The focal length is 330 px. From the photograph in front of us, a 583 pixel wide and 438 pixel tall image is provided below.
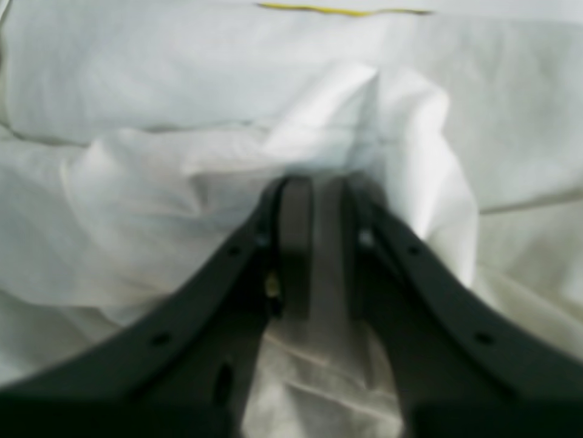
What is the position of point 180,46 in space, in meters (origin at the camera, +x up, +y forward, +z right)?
(0.068, 0.136, -0.043)

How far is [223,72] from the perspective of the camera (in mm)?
135

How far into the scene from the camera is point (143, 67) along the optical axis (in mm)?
138

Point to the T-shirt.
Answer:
(118, 182)

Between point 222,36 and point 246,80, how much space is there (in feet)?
0.07

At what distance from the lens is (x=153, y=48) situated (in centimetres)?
13.7

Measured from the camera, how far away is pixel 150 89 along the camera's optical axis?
13.8 cm

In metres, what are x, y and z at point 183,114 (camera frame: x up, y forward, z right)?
(0.042, 0.138, -0.043)

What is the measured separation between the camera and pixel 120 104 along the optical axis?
139 mm

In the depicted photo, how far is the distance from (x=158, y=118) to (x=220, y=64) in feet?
0.11

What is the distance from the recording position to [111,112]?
0.14 m

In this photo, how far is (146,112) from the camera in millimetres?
139

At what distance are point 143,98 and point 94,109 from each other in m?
0.02

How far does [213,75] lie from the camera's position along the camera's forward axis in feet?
0.45
